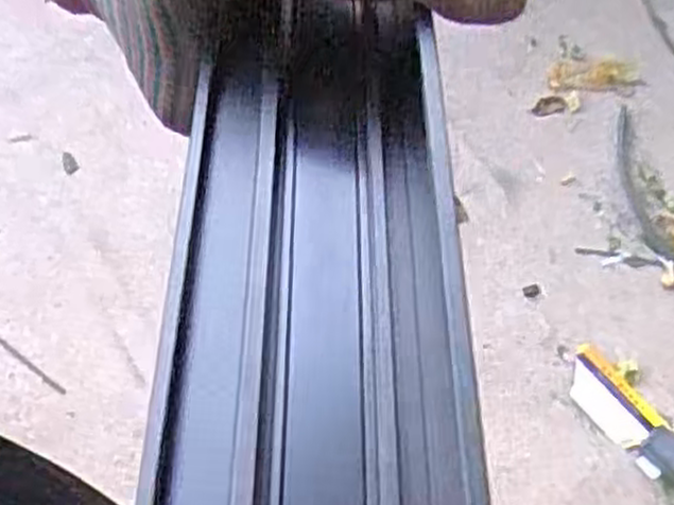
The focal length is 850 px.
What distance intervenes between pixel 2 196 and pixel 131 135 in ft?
0.928

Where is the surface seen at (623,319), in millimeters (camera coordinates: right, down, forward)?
(546, 129, 1607)

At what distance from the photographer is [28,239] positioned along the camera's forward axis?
1654mm

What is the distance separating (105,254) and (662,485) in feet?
3.622

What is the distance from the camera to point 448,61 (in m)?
1.833

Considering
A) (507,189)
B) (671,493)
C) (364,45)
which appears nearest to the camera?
(364,45)

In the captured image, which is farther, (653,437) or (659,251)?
(659,251)

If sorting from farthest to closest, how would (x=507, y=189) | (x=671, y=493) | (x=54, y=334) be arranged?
1. (x=507, y=189)
2. (x=54, y=334)
3. (x=671, y=493)

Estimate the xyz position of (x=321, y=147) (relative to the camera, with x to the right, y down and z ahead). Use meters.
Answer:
(-0.005, -0.034, 0.280)

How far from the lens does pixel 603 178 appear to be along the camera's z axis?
5.722ft

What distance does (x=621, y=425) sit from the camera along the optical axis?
1.496m

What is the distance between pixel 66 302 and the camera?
1.608 m

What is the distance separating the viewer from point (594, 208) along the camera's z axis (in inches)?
67.78

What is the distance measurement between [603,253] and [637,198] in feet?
0.444

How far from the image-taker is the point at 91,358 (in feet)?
5.122

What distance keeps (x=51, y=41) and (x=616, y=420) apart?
1328 mm

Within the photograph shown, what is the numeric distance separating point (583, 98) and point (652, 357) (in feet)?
2.043

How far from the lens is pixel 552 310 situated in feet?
5.347

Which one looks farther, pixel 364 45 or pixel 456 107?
pixel 456 107

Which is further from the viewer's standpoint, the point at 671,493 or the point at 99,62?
the point at 99,62

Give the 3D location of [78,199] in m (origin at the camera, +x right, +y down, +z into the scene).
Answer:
(-0.518, -0.104, 1.700)

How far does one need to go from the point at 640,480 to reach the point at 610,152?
69.2 cm

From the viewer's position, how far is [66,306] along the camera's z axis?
161.2cm
